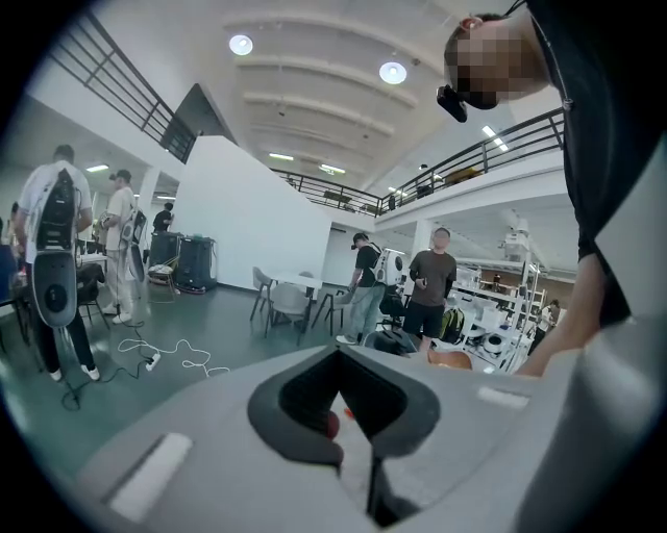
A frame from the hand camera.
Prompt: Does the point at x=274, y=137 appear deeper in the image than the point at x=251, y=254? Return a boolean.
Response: true

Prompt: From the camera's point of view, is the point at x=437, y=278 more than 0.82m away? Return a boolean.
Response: true

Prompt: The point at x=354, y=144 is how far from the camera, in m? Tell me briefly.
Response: 4.9m.

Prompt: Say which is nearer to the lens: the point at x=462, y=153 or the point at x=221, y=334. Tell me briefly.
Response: The point at x=221, y=334, it seems.

